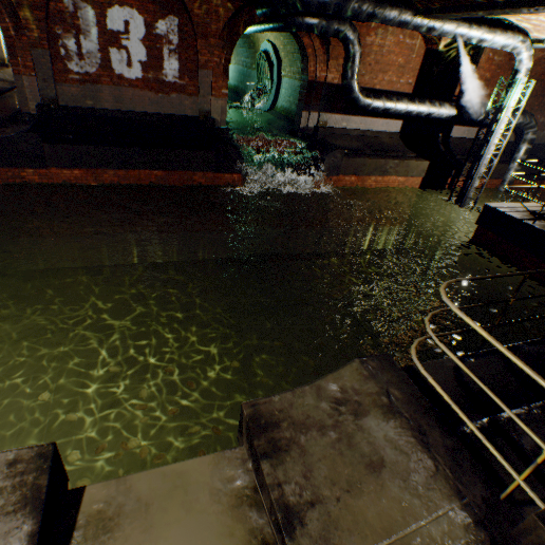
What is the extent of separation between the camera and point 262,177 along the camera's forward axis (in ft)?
41.9

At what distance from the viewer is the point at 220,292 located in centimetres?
1306

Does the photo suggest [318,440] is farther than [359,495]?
Yes

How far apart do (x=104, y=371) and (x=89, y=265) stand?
4.30 metres

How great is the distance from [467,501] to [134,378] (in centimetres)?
908

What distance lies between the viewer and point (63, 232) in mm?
11219

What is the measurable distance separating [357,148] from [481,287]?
24.5 ft

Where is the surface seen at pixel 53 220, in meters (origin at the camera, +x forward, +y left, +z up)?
(10.89, 7.15, 1.71)

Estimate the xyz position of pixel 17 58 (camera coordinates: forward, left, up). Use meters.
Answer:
(10.19, 7.81, 6.55)

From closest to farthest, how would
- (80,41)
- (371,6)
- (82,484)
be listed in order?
(82,484) < (371,6) < (80,41)

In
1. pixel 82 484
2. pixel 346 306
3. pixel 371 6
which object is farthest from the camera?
pixel 346 306

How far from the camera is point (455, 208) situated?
13949 millimetres

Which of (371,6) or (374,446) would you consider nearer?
(374,446)

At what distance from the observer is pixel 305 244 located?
49.0 feet

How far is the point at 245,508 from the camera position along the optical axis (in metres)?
2.88

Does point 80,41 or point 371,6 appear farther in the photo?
point 80,41

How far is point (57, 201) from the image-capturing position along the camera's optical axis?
10628mm

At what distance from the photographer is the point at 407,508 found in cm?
264

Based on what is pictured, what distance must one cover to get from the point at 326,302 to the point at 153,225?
734 cm

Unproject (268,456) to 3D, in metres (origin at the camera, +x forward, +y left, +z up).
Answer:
(3.00, 0.03, -1.63)

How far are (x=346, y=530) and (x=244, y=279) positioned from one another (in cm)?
1139

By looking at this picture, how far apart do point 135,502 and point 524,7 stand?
9999 mm

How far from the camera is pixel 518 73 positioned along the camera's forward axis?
1138 centimetres
